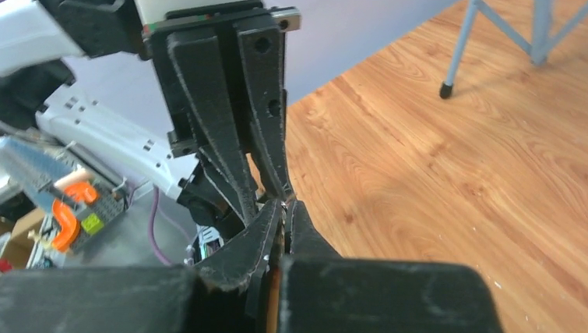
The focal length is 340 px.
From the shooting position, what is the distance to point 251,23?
0.16m

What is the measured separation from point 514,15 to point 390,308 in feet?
2.52

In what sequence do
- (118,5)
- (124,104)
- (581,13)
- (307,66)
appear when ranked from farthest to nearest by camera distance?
(307,66), (124,104), (581,13), (118,5)

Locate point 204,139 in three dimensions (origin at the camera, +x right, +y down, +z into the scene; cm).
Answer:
(-5.3, -1.6, 19.9)

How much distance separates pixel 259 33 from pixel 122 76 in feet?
1.99

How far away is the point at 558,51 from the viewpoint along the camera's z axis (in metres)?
0.52

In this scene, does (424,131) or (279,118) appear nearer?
(279,118)

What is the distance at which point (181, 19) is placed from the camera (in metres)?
0.15

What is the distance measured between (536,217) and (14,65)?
23.03 inches

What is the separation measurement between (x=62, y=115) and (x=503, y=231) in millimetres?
547

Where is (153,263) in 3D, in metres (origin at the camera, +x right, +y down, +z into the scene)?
(-0.254, 0.174, 0.601)

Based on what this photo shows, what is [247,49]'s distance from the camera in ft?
0.51

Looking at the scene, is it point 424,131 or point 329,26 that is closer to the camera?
point 424,131

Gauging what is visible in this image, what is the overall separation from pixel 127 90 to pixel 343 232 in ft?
1.70

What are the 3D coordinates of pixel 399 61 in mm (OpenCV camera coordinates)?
(215, -215, 680)

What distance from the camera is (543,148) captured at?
42.7 cm

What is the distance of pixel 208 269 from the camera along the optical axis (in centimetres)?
7.0

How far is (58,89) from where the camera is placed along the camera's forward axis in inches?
16.47

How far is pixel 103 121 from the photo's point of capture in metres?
0.43

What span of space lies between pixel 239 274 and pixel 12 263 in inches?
43.28

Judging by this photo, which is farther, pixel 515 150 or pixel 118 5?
pixel 515 150

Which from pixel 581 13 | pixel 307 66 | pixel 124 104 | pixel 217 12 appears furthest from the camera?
pixel 307 66

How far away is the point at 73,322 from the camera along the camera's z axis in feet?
0.10
